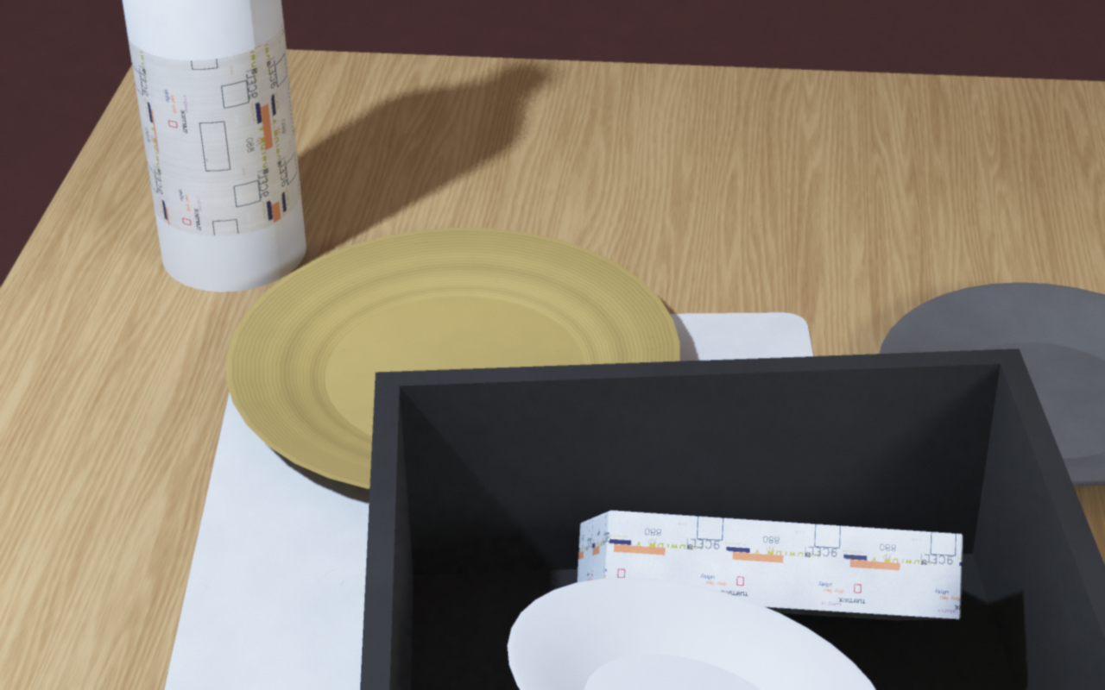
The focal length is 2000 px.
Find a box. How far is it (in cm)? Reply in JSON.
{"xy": [783, 563], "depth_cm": 85.9}
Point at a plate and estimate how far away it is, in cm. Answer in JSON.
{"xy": [426, 323], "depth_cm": 115.8}
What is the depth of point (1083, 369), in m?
1.115
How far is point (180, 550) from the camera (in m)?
1.008
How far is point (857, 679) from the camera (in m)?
0.812
